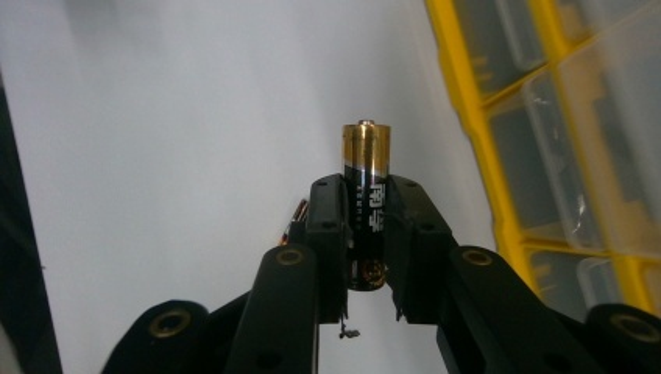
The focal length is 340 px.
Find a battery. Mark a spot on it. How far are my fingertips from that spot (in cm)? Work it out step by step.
Where the fingertips would meet: at (356, 206), depth ≈ 11.2 cm
Battery: at (365, 136), depth ≈ 9.7 cm
Ahead = object depth - fingertip depth = 9.7 - 11.2 = -1.5 cm
Right of the fingertips ≈ 0.1 cm
Down from the fingertips ≈ -2.1 cm
Straight-line distance = √(ahead² + right² + down²) = √((-1.5)² + 0.1² + (-2.1)²) = 2.6 cm
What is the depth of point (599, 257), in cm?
20.5
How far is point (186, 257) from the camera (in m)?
0.28
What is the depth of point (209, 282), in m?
0.28
